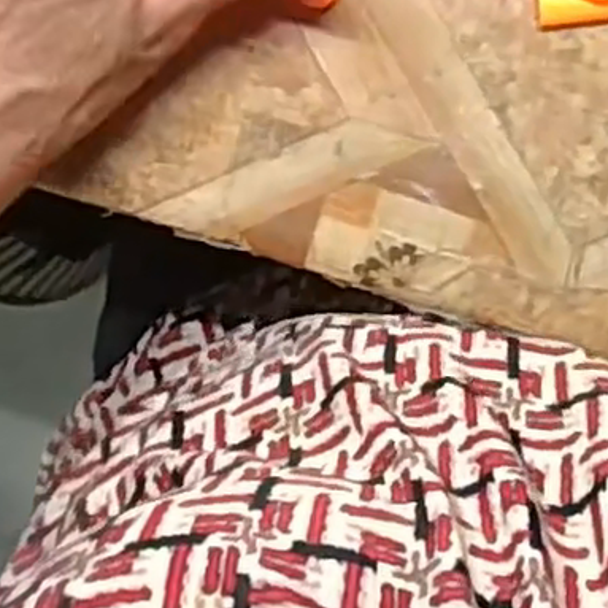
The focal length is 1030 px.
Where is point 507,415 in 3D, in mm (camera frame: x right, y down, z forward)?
(61, 33, 312)

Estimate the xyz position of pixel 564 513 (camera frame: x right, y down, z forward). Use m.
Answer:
(0.069, 0.055, 0.277)

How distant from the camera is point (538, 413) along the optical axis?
31.2 centimetres

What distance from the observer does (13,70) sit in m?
0.300

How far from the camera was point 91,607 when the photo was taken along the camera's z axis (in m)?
0.237

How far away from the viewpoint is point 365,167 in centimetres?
33.9

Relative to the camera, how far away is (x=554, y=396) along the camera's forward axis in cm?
31.9

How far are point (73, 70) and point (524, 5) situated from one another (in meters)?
0.141

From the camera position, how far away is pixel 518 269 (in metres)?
0.336

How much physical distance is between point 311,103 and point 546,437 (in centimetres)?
13.0

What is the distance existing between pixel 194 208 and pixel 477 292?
97 millimetres

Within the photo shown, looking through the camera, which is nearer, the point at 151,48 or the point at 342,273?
the point at 151,48

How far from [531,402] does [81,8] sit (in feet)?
0.574

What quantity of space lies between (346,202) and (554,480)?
0.368 ft

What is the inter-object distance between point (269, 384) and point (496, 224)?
0.090 m

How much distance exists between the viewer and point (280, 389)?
0.341 metres

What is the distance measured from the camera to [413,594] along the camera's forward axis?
0.238 m

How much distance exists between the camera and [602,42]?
321 mm

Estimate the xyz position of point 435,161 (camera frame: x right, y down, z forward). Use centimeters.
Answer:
(4.3, -4.7, 33.5)
